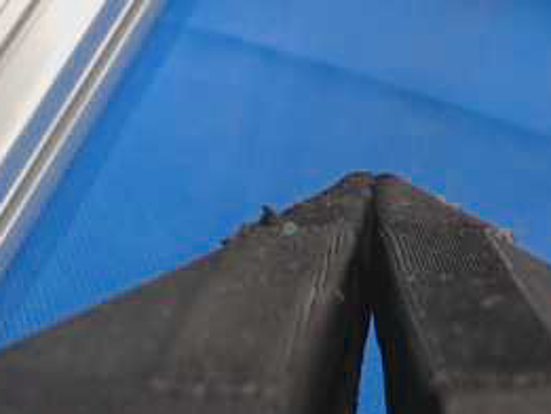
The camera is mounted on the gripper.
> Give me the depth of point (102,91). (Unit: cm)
28.8 centimetres
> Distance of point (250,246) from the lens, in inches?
4.6 inches
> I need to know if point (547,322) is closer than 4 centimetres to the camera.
No
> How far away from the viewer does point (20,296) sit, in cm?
26.4 centimetres
